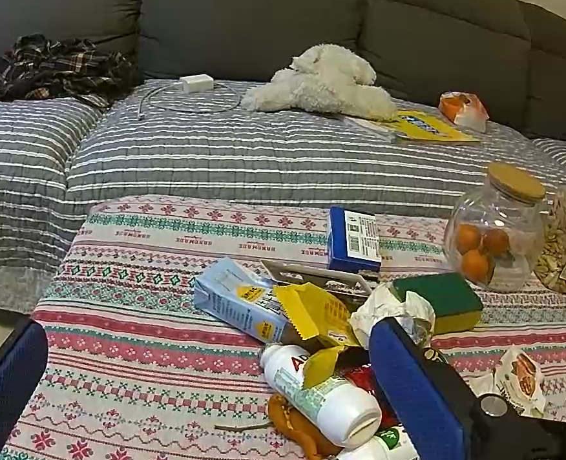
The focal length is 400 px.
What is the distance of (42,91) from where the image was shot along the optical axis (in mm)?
642

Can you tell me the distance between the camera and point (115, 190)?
49.6cm

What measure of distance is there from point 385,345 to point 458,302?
29.6cm

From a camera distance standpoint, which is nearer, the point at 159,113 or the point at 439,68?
the point at 159,113

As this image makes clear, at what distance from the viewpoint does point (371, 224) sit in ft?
1.54

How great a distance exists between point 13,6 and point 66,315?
3.161 feet

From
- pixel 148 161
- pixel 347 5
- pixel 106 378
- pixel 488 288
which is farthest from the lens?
pixel 347 5

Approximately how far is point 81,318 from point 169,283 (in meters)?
0.09

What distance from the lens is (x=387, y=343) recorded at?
10.9 centimetres

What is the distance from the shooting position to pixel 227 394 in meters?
0.28

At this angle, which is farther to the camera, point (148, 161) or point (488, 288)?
point (148, 161)

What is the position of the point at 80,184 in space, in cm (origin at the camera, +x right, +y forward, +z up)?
(-27.4, 49.1, 6.2)

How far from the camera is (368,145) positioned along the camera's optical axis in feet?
1.94

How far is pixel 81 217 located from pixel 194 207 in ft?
0.54

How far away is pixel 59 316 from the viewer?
313 mm

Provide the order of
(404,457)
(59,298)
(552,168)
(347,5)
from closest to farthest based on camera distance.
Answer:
(404,457)
(59,298)
(552,168)
(347,5)

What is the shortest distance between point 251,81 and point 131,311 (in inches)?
28.62

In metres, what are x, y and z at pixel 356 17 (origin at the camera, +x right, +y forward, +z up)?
(0.212, 0.927, 0.547)

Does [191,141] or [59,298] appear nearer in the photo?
[59,298]

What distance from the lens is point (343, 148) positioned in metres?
0.57

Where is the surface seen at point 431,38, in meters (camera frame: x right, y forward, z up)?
(0.429, 0.949, 0.508)

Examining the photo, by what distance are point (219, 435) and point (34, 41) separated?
2.986 feet

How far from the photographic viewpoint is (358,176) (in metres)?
0.55
